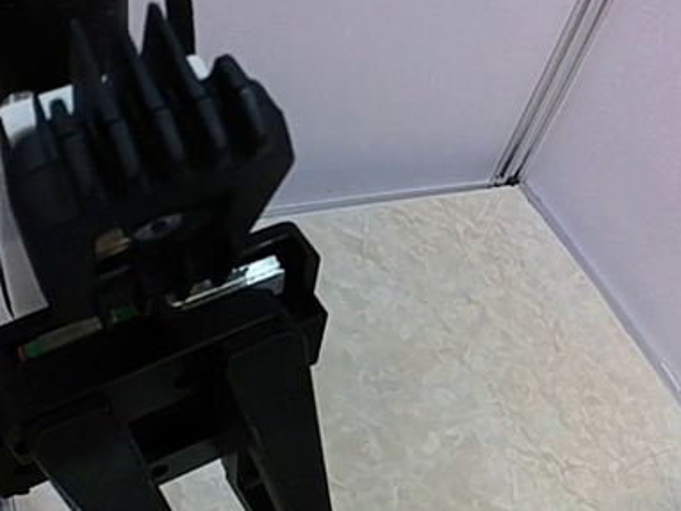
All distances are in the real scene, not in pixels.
measured distance pixel [73, 447] to pixel [674, 48] = 0.735 meters.
pixel [487, 412] to pixel [213, 107] depth separation = 0.512 meters.
distant one of pixel [73, 447], pixel [184, 75] = Pixel [73, 447].
depth at pixel [377, 410] = 0.553 meters.
sensor-to-pixel [225, 187] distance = 0.075 meters.
